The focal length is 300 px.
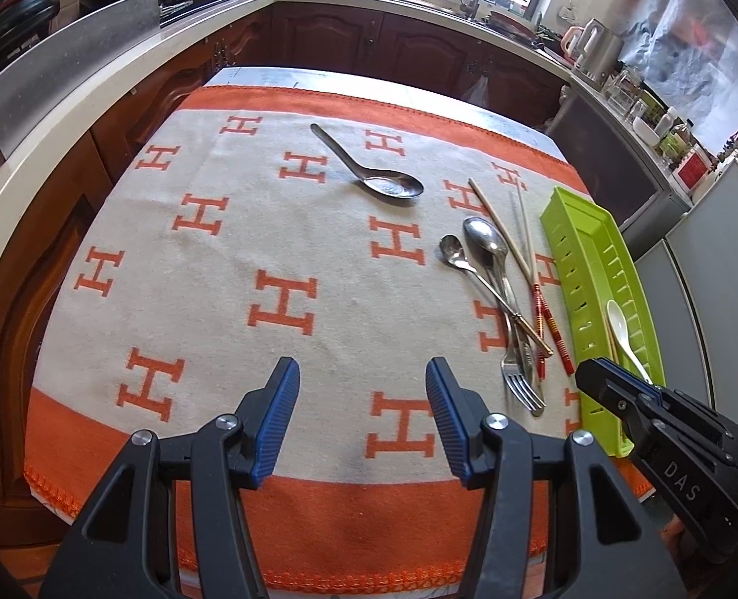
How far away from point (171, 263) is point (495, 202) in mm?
333

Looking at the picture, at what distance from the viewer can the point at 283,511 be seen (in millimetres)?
146

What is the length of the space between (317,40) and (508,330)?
102.2 centimetres

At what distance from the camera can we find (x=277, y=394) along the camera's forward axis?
0.308 ft

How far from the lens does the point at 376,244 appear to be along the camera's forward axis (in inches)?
9.84

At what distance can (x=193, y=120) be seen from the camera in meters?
0.287

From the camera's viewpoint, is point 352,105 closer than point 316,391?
No

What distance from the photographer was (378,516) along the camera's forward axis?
15.5 cm

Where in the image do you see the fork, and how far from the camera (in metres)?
(519, 385), 0.214 metres

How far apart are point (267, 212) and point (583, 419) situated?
0.339m

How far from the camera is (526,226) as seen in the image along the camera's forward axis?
0.999 feet

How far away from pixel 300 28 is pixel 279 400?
1076 mm

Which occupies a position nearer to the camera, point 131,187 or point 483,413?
point 483,413

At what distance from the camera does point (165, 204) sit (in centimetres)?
22.4

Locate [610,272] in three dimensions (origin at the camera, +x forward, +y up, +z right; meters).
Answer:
(0.301, 0.029, 0.314)

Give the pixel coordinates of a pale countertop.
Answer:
(35,168)

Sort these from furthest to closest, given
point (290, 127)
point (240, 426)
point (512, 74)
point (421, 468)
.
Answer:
1. point (512, 74)
2. point (290, 127)
3. point (421, 468)
4. point (240, 426)

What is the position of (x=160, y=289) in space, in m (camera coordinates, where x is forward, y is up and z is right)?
(0.191, 0.005, -0.157)

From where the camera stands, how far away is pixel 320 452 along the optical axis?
0.555ft
